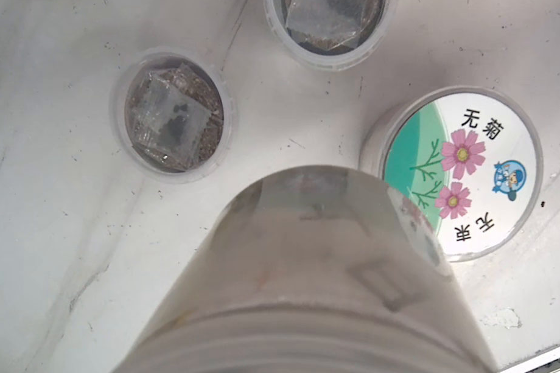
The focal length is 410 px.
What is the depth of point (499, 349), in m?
0.322
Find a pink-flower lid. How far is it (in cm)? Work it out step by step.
Pixel: (464, 159)
Edge pixels: (418, 102), (520, 227)
Apparent size = √((520 − 418)² + (227 − 102)²) = 161 px
Real size ≈ 8.0 cm
Distance = focal length × real size / apparent size = 410 × 8.0 / 161 = 20.4 cm
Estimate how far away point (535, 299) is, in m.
0.312
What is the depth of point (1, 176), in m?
0.297
